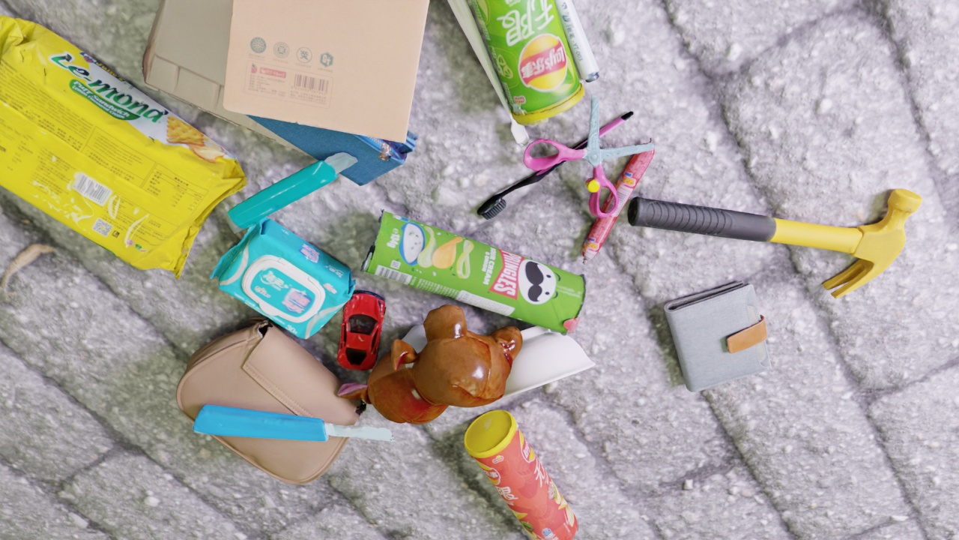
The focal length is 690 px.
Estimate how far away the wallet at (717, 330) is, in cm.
80.8
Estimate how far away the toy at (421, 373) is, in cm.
76.4
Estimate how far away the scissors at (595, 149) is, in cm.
68.7
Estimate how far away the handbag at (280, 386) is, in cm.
81.1
